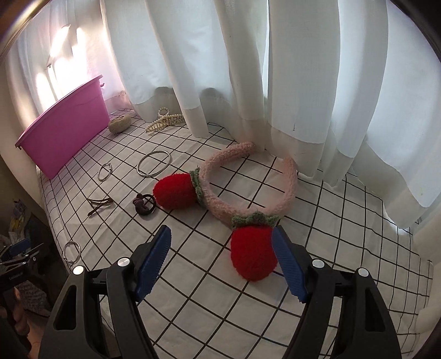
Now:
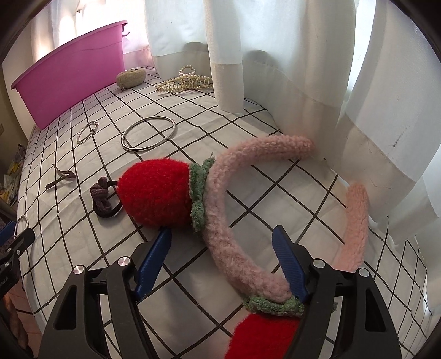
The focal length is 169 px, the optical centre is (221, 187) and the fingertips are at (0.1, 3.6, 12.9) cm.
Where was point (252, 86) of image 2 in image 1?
[211, 114]
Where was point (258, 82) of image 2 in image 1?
[214, 110]
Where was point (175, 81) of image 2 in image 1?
[157, 122]
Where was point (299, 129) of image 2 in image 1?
[244, 137]
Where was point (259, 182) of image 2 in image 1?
[226, 174]
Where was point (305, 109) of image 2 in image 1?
[243, 125]
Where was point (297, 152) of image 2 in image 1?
[244, 152]
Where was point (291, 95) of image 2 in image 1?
[235, 117]
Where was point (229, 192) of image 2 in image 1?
[211, 183]
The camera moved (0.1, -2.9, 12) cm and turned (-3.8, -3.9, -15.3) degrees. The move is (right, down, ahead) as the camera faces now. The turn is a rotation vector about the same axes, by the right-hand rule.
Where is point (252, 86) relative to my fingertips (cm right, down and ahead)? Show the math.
Same point in image 1: (211, 114)
Lens distortion: too large to triangulate
Depth: about 23.2 cm
Right of the camera: about 4.9 cm
Down from the camera: about -16.2 cm
Offset = (right, down, depth) - fingertips = (4.9, -16.2, 23.2) - (0.1, 3.6, 12.9) = (4.8, -19.8, 10.3) cm
If I closed now, would that point be between the fingertips? no
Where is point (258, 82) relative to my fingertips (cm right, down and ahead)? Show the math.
Same point in image 1: (214, 110)
Lens distortion: too large to triangulate
Depth: about 22.0 cm
Right of the camera: about 5.6 cm
Down from the camera: about -16.2 cm
Offset = (right, down, depth) - fingertips = (5.6, -16.2, 22.0) - (0.1, 3.6, 12.9) = (5.5, -19.8, 9.1) cm
If I closed now, would that point be between the fingertips? no
